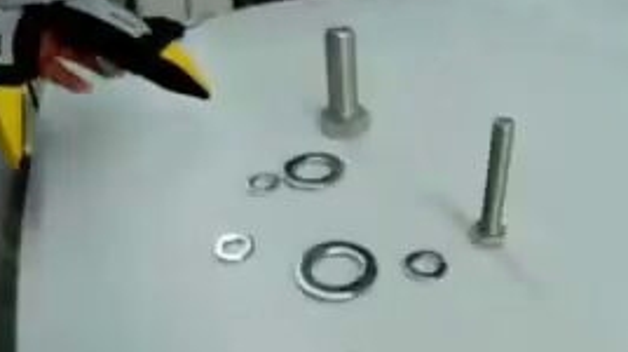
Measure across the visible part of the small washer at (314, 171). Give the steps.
Actual span ≈ 3.4 cm
Opposite edges: (284, 171), (343, 171)
Span in the image = 343 - 284 = 59 px
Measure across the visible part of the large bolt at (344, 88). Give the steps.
Actual span ≈ 6.9 cm
Opposite edges: (344, 26), (344, 137)
Span in the image = 137 - 26 = 111 px
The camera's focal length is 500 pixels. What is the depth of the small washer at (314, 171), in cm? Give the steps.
Depth = focal length · actual span / span in the image = 500 · 3.4 / 59 = 28.8 cm
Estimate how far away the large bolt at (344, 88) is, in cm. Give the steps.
Depth = focal length · actual span / span in the image = 500 · 6.9 / 111 = 31.1 cm
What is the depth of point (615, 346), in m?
0.165
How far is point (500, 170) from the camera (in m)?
0.201
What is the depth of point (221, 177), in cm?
28.7
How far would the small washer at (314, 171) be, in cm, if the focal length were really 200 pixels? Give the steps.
Depth = focal length · actual span / span in the image = 200 · 3.4 / 59 = 11.5 cm
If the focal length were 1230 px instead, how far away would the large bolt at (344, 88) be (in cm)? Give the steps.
Depth = focal length · actual span / span in the image = 1230 · 6.9 / 111 = 76.5 cm
